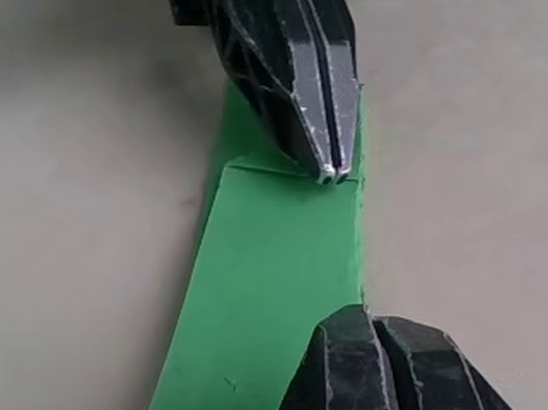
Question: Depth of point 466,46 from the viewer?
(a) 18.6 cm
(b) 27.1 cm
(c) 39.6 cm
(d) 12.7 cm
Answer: (a) 18.6 cm

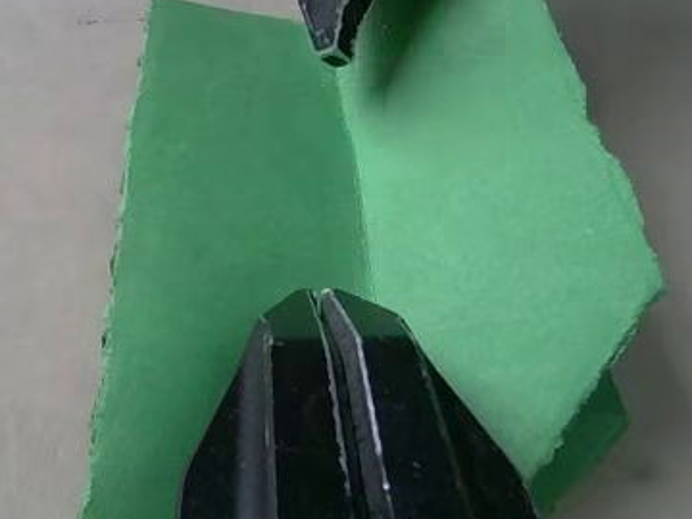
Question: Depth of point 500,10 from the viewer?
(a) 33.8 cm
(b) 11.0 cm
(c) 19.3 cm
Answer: (b) 11.0 cm

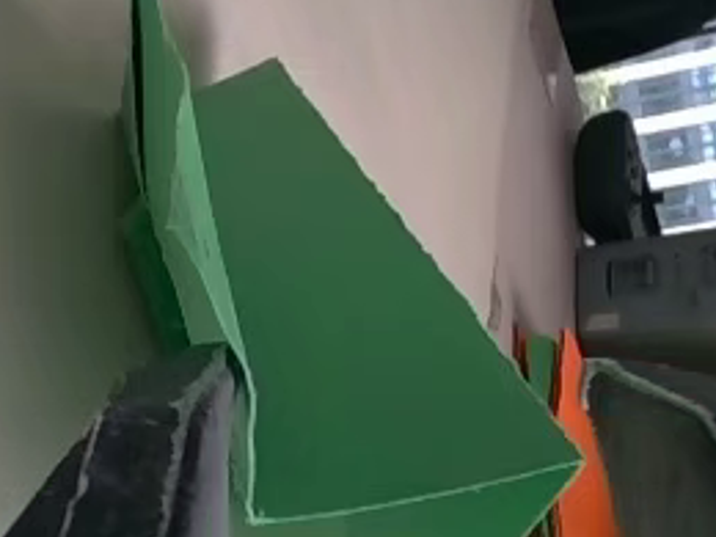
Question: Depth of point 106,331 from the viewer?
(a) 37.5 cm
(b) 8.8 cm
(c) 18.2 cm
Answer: (c) 18.2 cm

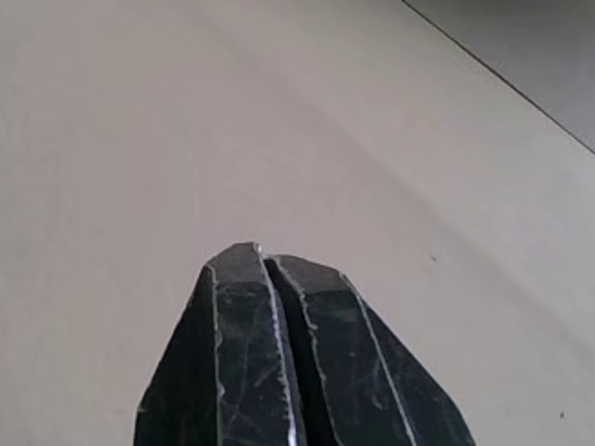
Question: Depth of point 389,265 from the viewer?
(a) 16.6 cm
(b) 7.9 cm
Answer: (a) 16.6 cm

